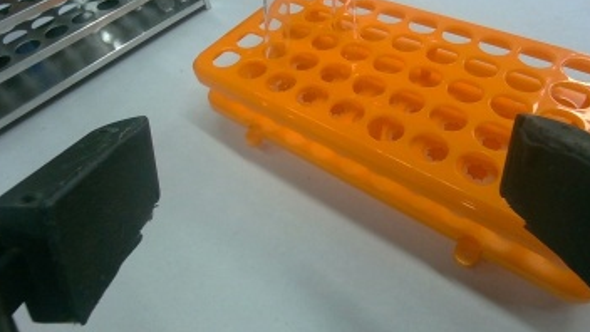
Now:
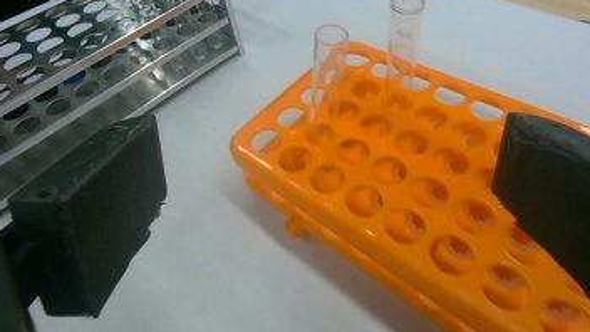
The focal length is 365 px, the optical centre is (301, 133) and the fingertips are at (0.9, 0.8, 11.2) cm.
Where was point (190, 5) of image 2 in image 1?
out of view
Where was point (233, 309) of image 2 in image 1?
[199, 210]
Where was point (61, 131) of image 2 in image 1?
[27, 71]
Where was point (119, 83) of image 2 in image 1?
[87, 26]
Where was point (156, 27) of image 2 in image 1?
out of view
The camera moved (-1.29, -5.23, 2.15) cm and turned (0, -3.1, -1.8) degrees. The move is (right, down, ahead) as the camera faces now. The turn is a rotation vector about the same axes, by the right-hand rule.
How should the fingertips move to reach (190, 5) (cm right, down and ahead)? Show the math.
Match in image 1: out of view, so can't triangulate
Depth ≈ 28.5 cm
Right of the camera = (x - centre x) * depth / focal length = (190 - 301) * 28.5 / 365 = -8.7 cm
Down from the camera = (y - centre y) * depth / focal length = (5 - 133) * 28.5 / 365 = -10.0 cm
From the fingertips = (right, down, depth) - fingertips = (-8.7, -10.0, 28.5) - (0.9, 0.8, 11.2) = (-9.6, -10.8, 17.3) cm
Is that point where the fingertips would close? no
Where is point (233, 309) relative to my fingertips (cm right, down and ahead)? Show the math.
Match in image 1: (199, 210)
Lens distortion: small
Corrected for the turn = (199, 210) rotated by (0, 3.1, 1.8) degrees = (218, 206)
Disparity in y = 206 - 309 = -103 px
Pixels from centre = 206 - 133 = 73 px
Depth = (focal length * move down - pixels from centre * move ahead) / disparity = (365 * (-5.23) - 73 * 2.15) / (-103) = (-1908.95 - 156.95) / (-103) = -2065.9 / (-103) = 20.1 cm
Right of the camera = (x - centre x) * depth / focal length = (233 - 301) * 20.1 / 365 = -3.7 cm
Down from the camera = (y - centre y) * depth / focal length = (309 - 133) * 20.1 / 365 = 9.7 cm
From the fingertips = (right, down, depth) - fingertips = (-3.7, 9.7, 20.1) - (0.9, 0.8, 11.2) = (-4.6, 8.9, 8.9) cm
Is that point where the fingertips would close? no
